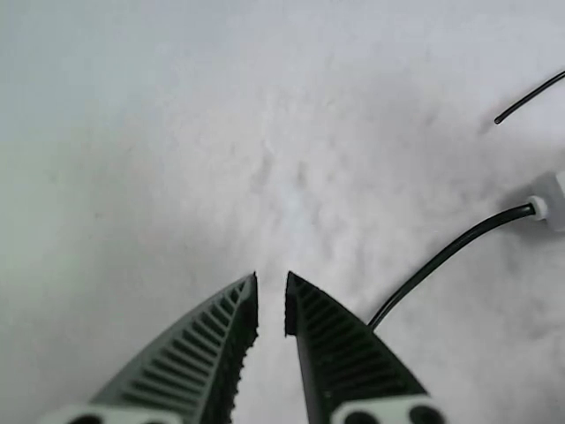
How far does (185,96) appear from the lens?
0.779 feet

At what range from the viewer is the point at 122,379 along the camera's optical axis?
8.3cm

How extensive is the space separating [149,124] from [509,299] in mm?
208

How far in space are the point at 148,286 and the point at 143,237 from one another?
2.7 centimetres

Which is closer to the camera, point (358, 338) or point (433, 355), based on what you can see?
point (358, 338)

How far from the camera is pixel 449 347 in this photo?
6.90 inches

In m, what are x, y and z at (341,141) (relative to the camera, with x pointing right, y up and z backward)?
(0.031, 0.039, -0.215)

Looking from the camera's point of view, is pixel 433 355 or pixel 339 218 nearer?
pixel 433 355

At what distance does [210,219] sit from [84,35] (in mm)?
162

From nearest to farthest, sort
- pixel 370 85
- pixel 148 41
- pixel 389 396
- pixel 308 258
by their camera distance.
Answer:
pixel 389 396 < pixel 308 258 < pixel 370 85 < pixel 148 41

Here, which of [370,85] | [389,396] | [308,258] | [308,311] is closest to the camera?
[389,396]

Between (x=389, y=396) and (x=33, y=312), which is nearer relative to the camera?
(x=389, y=396)

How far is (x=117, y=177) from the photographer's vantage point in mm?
225

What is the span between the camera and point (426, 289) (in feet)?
0.605

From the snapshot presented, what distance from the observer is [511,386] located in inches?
6.59

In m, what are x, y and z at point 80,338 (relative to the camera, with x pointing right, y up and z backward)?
(-0.100, -0.062, -0.198)

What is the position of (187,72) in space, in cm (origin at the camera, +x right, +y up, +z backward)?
(-5.8, 8.6, -24.3)

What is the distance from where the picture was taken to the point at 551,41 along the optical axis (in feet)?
0.716

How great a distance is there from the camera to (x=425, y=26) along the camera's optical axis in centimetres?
23.2

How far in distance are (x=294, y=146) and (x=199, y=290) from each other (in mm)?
91

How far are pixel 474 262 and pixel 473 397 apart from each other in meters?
0.058

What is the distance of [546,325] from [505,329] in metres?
0.018

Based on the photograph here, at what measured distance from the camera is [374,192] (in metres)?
0.203
